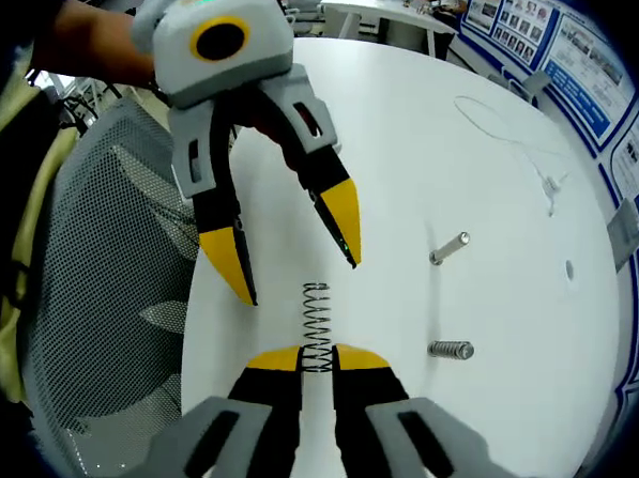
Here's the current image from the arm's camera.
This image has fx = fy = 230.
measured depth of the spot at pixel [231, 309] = 19 cm
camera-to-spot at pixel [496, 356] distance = 17 cm
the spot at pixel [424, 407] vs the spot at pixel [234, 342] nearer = The spot at pixel [424, 407]
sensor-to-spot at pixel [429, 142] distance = 29 cm
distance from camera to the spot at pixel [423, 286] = 21 cm
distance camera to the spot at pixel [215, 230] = 11 cm
